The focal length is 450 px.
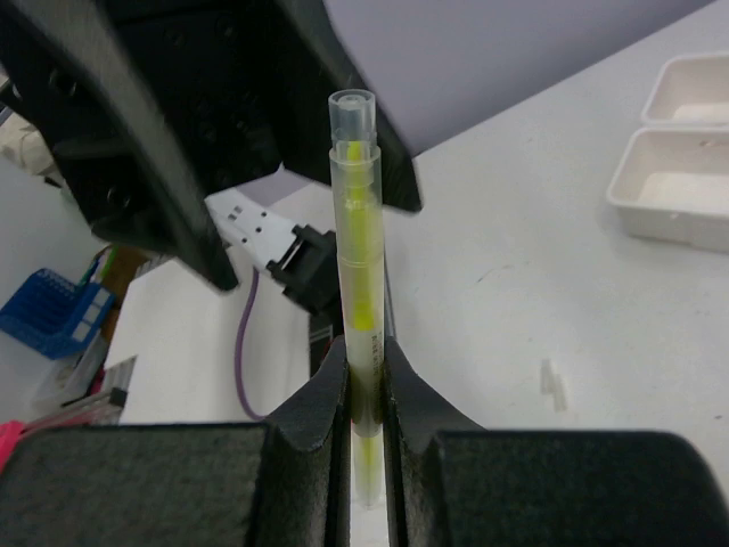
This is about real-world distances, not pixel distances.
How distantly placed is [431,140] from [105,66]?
66.3 centimetres

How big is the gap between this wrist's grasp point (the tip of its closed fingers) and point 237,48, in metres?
0.11

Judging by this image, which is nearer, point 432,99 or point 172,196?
point 172,196

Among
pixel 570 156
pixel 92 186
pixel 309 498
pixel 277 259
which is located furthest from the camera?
pixel 570 156

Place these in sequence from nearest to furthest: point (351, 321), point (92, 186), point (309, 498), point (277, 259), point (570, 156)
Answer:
point (309, 498), point (351, 321), point (92, 186), point (277, 259), point (570, 156)

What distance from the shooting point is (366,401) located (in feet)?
0.38

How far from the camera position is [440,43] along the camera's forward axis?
0.61m

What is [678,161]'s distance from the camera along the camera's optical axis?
441mm

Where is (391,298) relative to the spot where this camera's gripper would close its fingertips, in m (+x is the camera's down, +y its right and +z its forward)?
(0.004, 0.024, 0.425)

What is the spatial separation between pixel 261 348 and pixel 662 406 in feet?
1.60

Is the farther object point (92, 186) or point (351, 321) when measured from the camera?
point (92, 186)

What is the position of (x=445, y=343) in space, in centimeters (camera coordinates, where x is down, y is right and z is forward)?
(7.0, 8.1, 49.9)

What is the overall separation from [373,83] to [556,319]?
16.55 inches

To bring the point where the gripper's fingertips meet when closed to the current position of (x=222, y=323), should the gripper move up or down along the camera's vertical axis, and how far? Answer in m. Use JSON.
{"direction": "down", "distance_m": 0.051}

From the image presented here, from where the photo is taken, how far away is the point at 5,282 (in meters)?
2.15

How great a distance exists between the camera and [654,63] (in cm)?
54.8

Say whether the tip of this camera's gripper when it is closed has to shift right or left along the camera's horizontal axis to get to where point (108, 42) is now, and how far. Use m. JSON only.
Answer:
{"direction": "left", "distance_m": 0.065}

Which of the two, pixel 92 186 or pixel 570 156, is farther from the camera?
pixel 570 156

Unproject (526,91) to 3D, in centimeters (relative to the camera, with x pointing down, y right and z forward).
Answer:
(-28.5, 23.2, 67.2)

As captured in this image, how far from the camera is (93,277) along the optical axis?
2315 millimetres

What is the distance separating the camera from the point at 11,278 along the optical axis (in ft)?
7.16

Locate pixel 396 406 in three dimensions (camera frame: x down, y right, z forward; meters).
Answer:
(0.024, 0.005, 0.087)

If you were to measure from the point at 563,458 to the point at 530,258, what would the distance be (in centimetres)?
49.5

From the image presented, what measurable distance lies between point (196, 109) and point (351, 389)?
0.392 feet

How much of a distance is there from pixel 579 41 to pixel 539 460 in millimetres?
733

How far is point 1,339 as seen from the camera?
205.5 centimetres

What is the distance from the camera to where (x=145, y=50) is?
14.1cm
